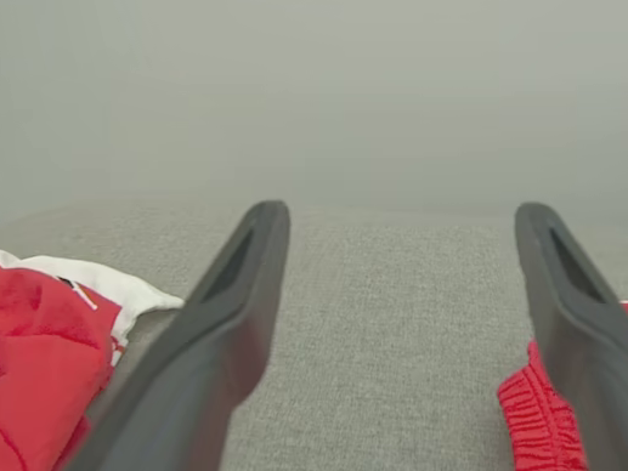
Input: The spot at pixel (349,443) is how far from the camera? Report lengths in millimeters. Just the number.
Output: 255
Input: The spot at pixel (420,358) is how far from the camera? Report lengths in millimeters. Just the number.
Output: 294
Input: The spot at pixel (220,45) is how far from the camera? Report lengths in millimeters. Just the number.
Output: 710
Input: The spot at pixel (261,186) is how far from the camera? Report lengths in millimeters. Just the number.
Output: 789
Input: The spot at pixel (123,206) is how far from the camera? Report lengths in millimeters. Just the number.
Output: 501
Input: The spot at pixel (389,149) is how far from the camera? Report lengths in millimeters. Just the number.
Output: 718
